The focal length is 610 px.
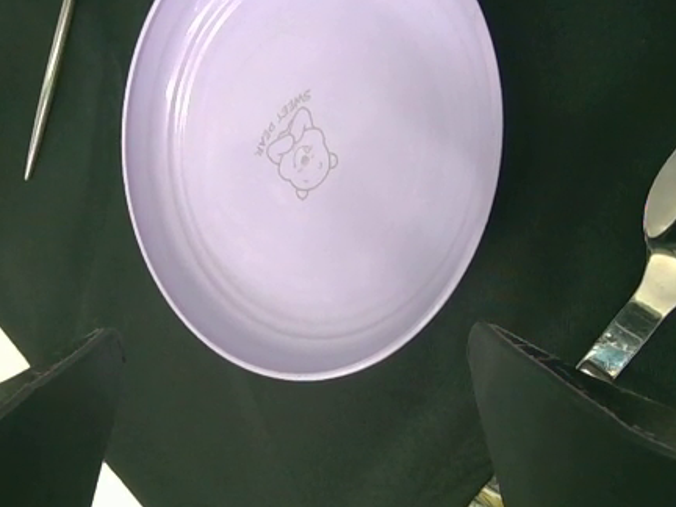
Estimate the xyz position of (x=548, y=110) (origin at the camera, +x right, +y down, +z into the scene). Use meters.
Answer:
(0.076, -0.052, 0.228)

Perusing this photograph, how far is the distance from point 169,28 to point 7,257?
266mm

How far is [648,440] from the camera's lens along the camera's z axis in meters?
0.080

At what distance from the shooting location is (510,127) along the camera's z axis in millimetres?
236

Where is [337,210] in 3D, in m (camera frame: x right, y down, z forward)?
(-0.001, -0.019, 0.278)

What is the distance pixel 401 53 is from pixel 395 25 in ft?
0.037

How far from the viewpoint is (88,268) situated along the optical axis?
0.401 m

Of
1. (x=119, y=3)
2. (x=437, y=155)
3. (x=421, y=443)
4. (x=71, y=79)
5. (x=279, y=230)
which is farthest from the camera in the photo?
(x=71, y=79)

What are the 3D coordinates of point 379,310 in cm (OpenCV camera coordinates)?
(1.8, 2.5, 26.7)

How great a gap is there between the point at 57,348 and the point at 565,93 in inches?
14.79

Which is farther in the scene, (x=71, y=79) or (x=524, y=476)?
(x=71, y=79)

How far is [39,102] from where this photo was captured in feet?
1.366

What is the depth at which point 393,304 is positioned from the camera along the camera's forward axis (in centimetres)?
26.2

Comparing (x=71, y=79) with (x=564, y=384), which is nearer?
(x=564, y=384)

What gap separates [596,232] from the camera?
222 mm

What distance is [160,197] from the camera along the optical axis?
32.8 cm

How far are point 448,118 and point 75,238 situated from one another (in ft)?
0.921

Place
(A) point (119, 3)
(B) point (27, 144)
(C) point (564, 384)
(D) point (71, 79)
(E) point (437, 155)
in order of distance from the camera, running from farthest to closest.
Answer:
1. (B) point (27, 144)
2. (D) point (71, 79)
3. (A) point (119, 3)
4. (E) point (437, 155)
5. (C) point (564, 384)

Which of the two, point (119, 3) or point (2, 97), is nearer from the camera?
point (119, 3)

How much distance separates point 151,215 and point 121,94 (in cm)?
9.0

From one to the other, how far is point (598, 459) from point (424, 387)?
17.9cm

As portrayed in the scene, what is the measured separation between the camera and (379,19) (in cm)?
25.4

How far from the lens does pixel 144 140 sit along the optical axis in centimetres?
32.4
